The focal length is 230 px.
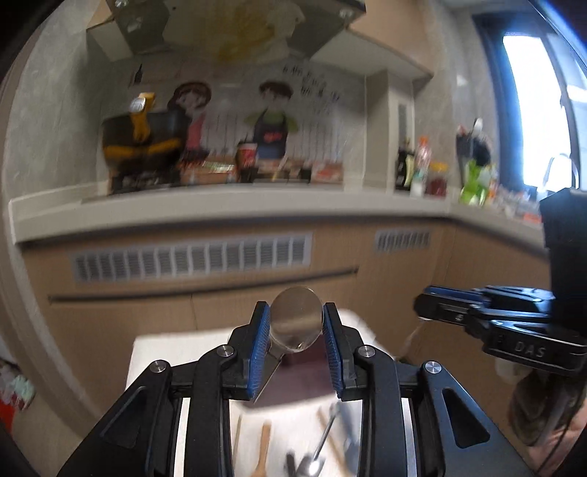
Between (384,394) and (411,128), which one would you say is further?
(411,128)

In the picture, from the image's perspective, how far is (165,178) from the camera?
1.882 ft

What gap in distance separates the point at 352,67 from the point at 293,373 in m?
1.349

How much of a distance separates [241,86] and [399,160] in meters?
0.818

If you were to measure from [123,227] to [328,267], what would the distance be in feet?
1.606

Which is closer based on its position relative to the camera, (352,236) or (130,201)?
(130,201)

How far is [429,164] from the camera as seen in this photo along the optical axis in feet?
2.893

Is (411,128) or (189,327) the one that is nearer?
(189,327)

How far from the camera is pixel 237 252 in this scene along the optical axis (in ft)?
1.543

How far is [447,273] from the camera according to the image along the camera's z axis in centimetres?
72.1

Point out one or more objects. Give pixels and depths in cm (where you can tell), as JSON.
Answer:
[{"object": "maroon utensil box", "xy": [305, 378], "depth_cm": 30.2}, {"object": "clear round bowl", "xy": [295, 318]}, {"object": "white table", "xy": [165, 352], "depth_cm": 39.8}, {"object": "wooden spoon", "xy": [262, 451]}]

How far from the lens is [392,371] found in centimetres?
6.6

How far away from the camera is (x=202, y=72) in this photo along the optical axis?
724 mm

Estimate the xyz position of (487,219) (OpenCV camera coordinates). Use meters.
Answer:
(0.618, -0.093, 0.521)

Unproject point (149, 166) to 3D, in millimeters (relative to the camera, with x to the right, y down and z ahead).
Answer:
(-404, -228, 504)

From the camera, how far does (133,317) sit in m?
0.415

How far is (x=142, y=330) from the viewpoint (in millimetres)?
431

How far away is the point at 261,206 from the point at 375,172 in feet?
2.879
